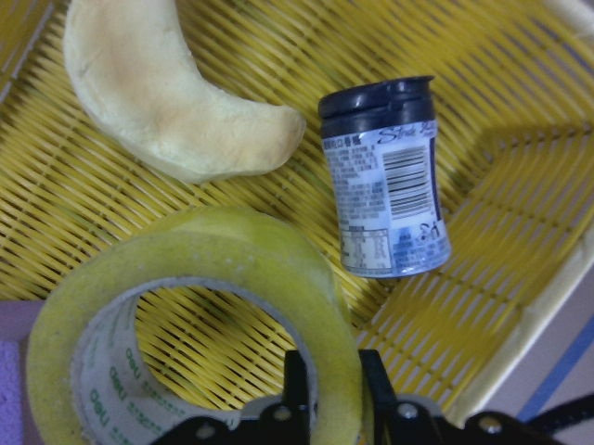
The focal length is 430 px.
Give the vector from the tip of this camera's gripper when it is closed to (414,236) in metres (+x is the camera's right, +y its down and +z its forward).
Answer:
(0.035, -0.053, 0.015)

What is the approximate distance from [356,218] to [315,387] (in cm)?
7.2

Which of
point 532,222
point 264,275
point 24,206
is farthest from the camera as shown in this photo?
point 24,206

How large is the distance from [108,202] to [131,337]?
7.0cm

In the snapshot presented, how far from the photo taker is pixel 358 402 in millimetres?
138

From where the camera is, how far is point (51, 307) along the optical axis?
13.2cm

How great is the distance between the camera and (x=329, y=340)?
0.438ft

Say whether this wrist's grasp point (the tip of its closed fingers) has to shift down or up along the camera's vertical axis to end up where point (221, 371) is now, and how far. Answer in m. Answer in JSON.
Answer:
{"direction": "down", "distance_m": 0.022}

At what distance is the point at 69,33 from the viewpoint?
161 millimetres

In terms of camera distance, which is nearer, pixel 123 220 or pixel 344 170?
pixel 344 170

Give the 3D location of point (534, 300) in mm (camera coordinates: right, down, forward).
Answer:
(92, 30, 168)

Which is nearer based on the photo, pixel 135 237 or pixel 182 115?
pixel 135 237

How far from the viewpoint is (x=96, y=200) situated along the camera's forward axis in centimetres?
21.8

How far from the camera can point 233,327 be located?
9.08 inches

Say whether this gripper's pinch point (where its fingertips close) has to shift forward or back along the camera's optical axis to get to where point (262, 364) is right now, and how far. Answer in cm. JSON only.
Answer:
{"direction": "forward", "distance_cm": 7.3}

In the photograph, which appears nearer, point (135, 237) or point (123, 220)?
point (135, 237)

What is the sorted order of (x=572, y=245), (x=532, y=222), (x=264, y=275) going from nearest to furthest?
(x=264, y=275) < (x=572, y=245) < (x=532, y=222)

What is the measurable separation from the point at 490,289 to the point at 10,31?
0.243 meters

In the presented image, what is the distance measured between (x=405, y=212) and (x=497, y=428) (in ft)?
0.292

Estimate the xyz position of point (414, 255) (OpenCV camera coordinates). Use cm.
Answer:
(4.7, 1.3, 17.6)

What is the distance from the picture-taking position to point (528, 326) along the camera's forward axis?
0.168 m

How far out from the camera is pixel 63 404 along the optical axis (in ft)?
0.454

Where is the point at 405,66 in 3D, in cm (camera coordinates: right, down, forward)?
(5.2, -7.6, 20.8)

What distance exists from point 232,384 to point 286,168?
0.398 feet

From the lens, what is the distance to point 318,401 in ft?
0.451

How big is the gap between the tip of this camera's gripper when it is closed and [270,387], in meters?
0.087
